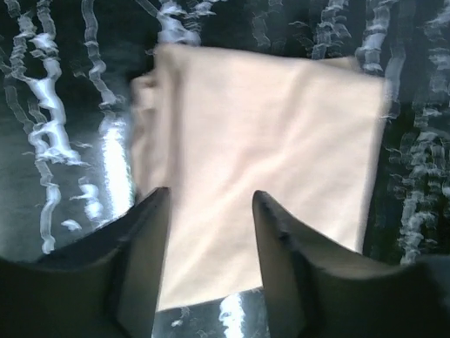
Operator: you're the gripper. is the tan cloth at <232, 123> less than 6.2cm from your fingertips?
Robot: no
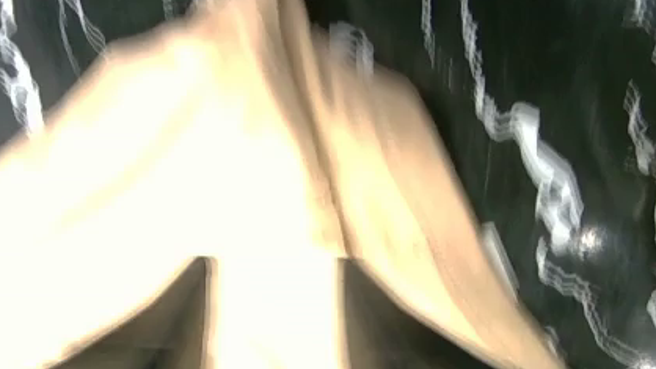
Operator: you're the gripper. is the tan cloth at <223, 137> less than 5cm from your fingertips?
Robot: no
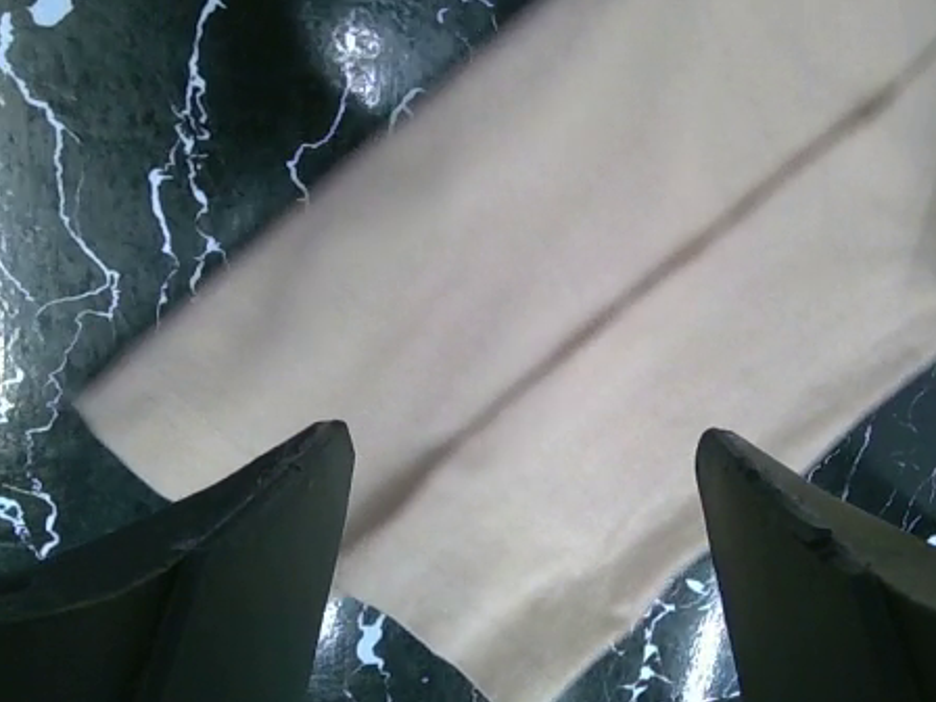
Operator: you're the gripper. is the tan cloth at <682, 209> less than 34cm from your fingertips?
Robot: yes
